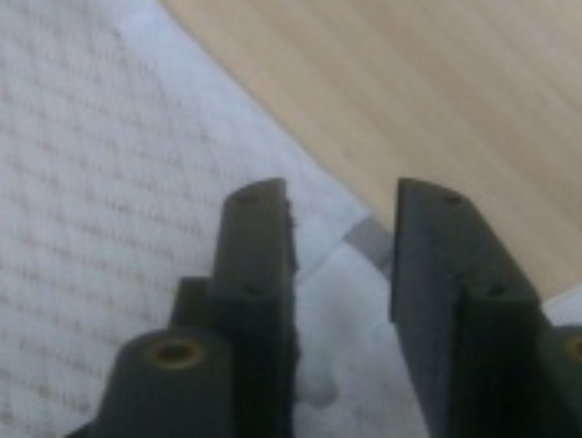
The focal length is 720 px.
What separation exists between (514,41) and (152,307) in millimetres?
100

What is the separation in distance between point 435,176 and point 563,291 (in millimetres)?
34

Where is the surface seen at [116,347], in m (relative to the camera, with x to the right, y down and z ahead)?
(-0.031, 0.023, 0.129)

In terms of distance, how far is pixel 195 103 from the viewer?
14.7 centimetres

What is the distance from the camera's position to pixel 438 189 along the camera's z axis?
9.9cm

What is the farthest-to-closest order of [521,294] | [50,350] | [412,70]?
[412,70], [50,350], [521,294]

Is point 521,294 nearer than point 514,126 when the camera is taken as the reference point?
Yes

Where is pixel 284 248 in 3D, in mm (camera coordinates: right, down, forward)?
(-1, 3, 86)

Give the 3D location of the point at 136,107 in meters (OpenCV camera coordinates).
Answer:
(-0.032, -0.023, 0.145)

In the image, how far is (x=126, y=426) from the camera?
6.1 cm

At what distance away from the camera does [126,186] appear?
139mm

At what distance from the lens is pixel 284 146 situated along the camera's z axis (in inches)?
5.70

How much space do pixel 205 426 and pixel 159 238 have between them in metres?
0.08

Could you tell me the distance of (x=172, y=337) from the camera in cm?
7.3

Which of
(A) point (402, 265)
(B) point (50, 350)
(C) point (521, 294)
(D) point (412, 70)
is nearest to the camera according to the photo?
(C) point (521, 294)

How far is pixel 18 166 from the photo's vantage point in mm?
138

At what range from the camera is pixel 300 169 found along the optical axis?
14.3cm

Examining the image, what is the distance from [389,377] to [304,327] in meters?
0.02

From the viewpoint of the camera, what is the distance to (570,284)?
0.479ft

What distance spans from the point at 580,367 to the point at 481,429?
1.4 cm

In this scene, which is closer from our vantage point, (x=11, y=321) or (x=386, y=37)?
(x=11, y=321)

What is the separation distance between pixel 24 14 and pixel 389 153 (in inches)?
3.22
